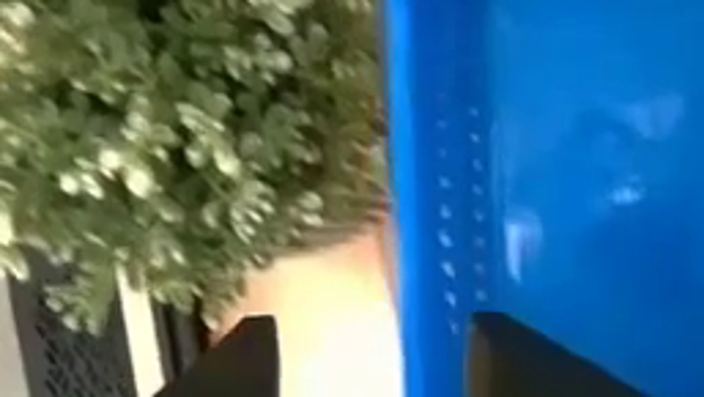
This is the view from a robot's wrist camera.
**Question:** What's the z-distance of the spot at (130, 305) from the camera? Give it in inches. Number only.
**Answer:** 17.8

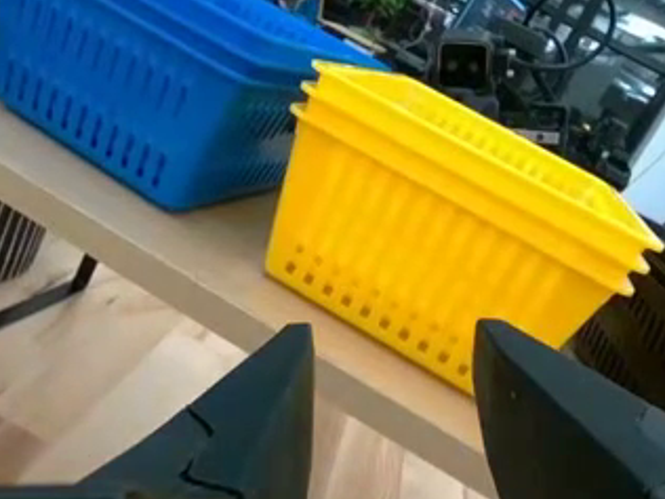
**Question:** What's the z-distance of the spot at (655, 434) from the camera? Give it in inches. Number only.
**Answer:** 2.7

